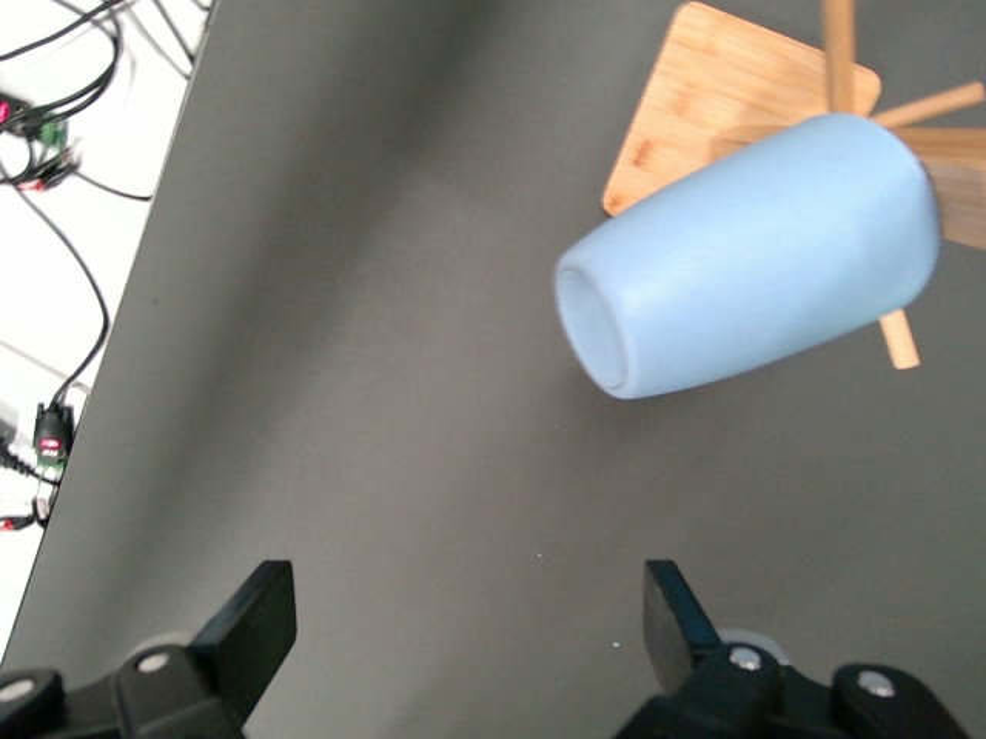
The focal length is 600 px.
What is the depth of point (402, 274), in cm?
53.7
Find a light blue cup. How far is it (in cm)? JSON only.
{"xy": [792, 242], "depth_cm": 17.9}
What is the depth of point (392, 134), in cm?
49.1
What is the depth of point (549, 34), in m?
0.448
